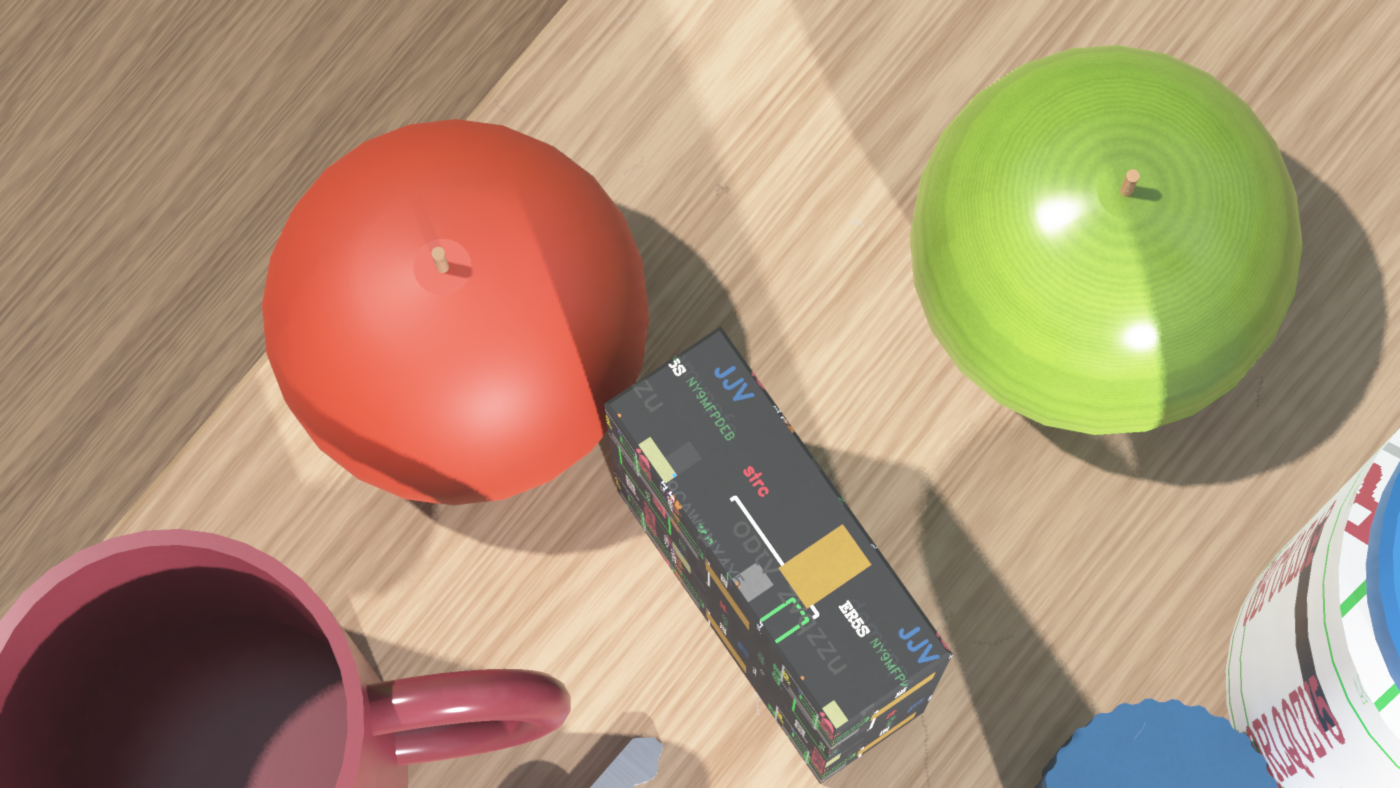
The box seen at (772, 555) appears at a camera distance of 61 cm.
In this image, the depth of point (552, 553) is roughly 70 cm.
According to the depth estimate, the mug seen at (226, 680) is 69 cm from the camera.
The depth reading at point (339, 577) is 70 cm.
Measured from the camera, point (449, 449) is 64 cm away.
